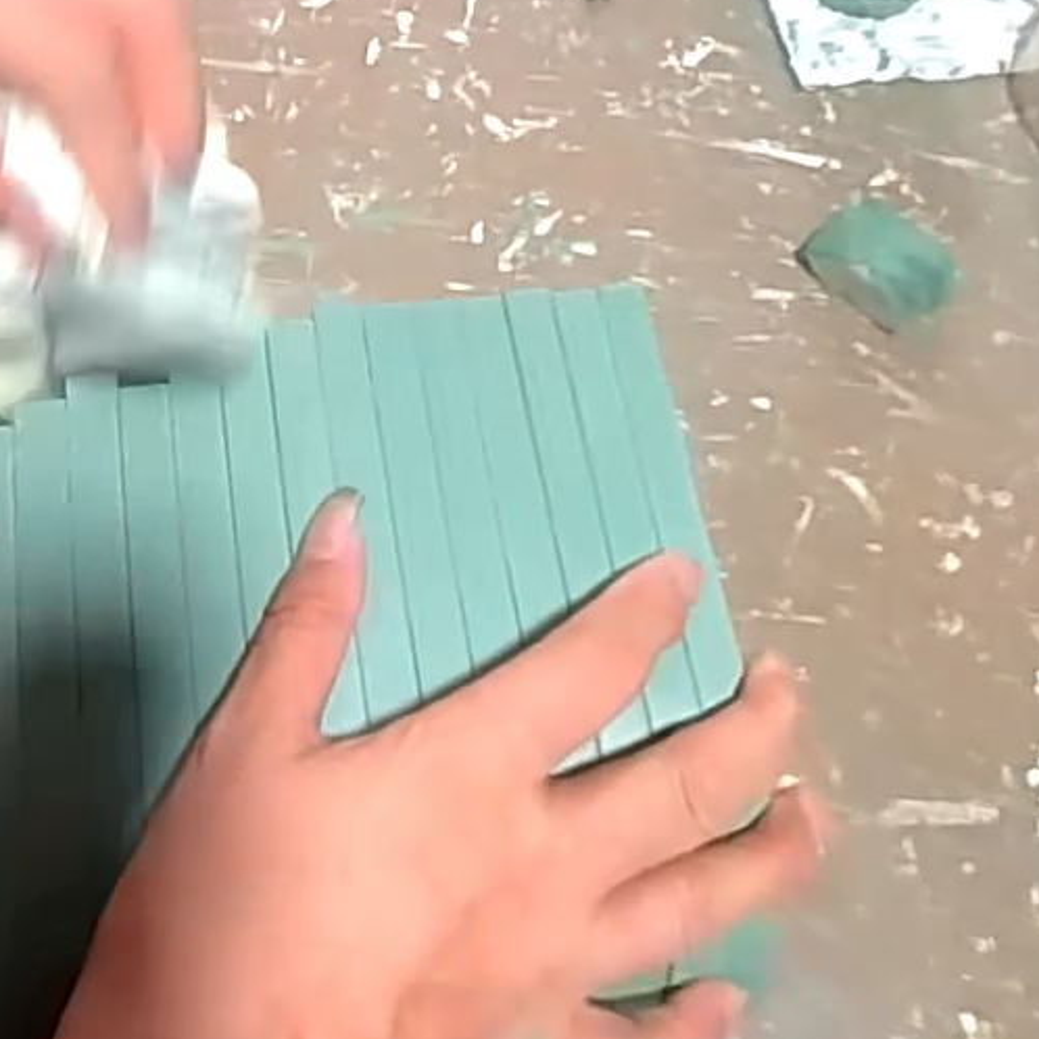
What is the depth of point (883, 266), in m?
0.465
